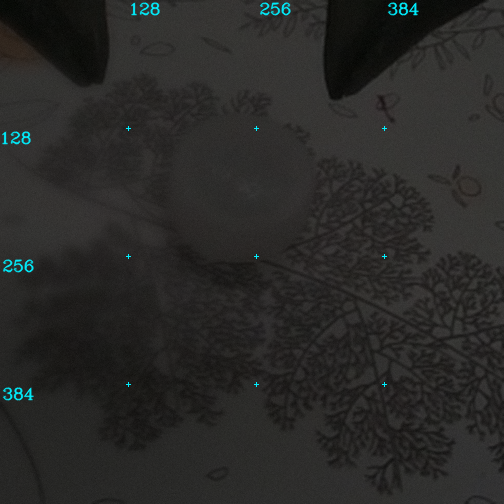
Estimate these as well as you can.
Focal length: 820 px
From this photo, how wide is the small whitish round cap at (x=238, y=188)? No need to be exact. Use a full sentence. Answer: A gripper closing on the small whitish round cap at (x=238, y=188) needs an opening of about 32 millimeters.
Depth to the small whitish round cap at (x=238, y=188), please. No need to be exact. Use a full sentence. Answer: The depth of the small whitish round cap at (x=238, y=188) is 176 millimeters.
